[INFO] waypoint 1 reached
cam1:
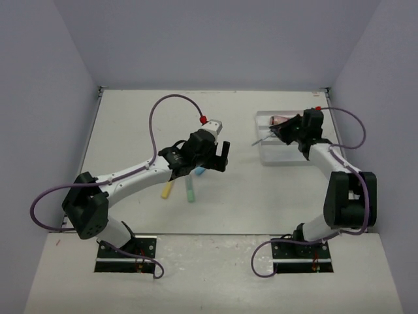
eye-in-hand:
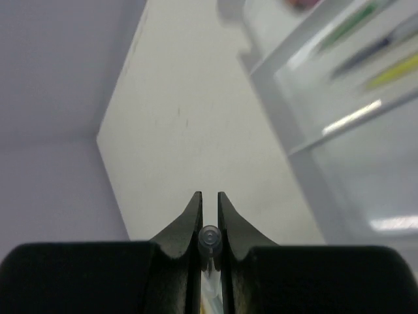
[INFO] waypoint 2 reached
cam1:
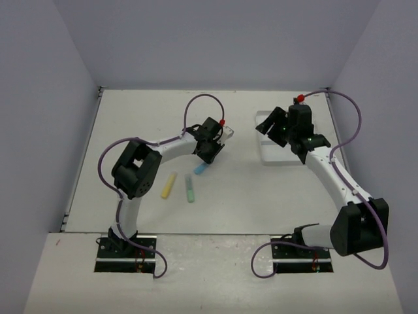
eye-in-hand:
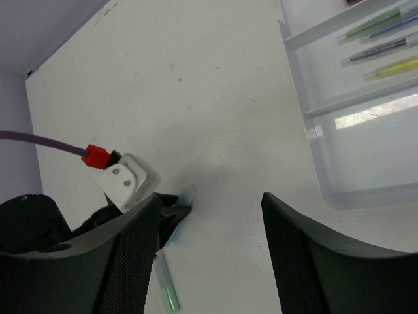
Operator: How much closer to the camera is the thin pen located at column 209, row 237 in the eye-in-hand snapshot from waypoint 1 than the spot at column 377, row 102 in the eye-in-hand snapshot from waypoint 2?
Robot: 16 cm.
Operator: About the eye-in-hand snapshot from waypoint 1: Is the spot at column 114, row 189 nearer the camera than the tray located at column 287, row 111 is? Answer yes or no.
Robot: No.
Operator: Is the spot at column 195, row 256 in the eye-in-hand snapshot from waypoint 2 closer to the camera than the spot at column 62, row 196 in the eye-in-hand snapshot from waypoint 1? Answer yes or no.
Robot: Yes.
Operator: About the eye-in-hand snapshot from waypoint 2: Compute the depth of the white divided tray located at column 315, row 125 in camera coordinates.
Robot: 29 cm.
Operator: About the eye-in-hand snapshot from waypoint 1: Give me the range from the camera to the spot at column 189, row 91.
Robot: 37 cm.
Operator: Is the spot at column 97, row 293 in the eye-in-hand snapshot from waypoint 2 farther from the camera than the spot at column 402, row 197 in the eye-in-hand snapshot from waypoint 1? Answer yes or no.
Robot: No.
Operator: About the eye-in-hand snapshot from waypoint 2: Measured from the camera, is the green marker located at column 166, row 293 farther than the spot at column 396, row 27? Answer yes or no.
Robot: Yes.
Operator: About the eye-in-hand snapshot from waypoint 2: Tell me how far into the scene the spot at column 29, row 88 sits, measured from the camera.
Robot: 72 cm.
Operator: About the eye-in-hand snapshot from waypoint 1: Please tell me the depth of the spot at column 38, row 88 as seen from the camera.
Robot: 53 cm.
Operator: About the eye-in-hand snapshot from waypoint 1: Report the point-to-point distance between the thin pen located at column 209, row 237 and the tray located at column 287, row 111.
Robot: 18 cm.
